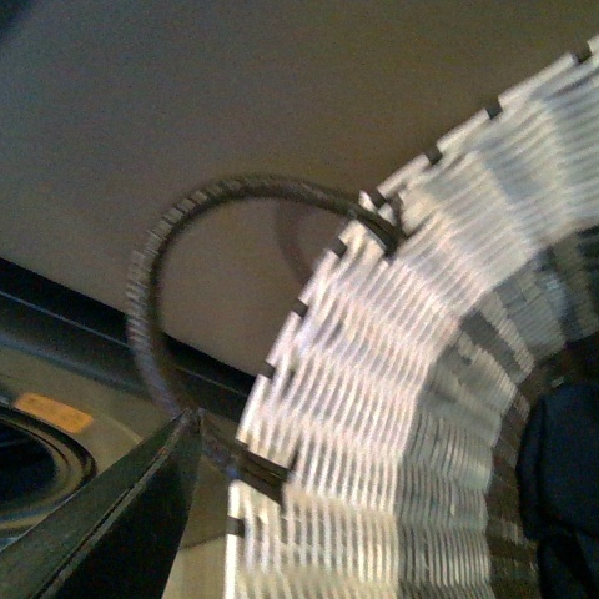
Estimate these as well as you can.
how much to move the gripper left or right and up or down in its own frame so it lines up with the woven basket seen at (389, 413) right: 14 mm and down: 138 mm
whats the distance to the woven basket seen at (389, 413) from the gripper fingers 206 mm
